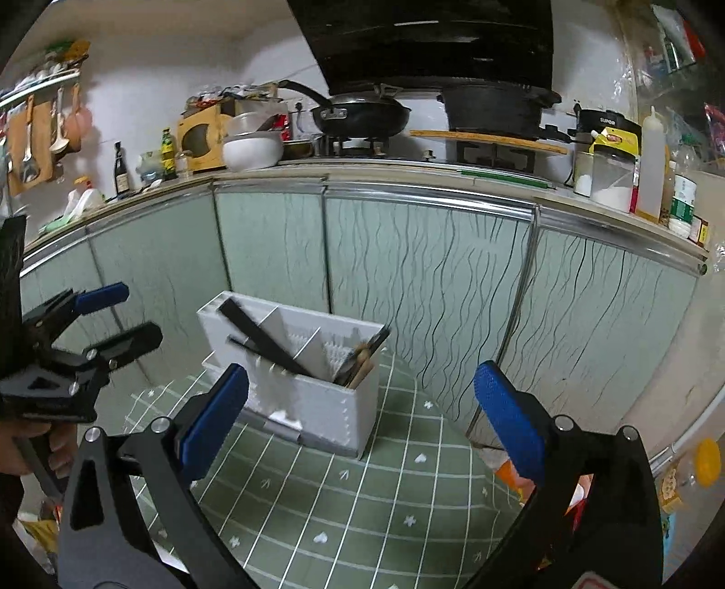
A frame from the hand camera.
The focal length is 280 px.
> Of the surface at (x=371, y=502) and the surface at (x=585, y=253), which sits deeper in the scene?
The surface at (x=585, y=253)
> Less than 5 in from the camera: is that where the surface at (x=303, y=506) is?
No
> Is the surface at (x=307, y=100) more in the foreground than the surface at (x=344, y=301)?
No
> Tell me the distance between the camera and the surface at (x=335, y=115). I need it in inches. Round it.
26 in
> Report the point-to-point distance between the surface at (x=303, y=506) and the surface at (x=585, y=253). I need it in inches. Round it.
23 in
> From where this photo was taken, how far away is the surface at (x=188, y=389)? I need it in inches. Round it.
17 in
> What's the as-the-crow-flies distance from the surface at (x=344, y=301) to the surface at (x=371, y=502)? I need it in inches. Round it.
20 in
